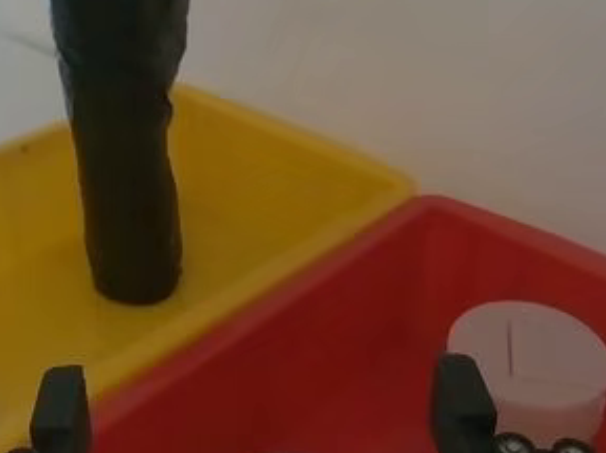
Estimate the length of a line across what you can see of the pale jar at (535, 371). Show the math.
Physical size ≈ 4.9 cm
Opposite edges: (452, 334), (605, 402)
Apparent size = √((605 - 452)² + (402 - 334)²) = 167 px
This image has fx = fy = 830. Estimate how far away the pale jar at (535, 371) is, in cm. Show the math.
Distance from the camera = focal length × physical size / apparent size = 830 × 4.9 / 167 = 24.4 cm
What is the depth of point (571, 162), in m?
0.394
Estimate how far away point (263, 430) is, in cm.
32.1
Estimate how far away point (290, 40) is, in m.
0.495
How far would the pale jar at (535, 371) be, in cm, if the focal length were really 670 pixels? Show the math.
Distance from the camera = focal length × physical size / apparent size = 670 × 4.9 / 167 = 19.7 cm
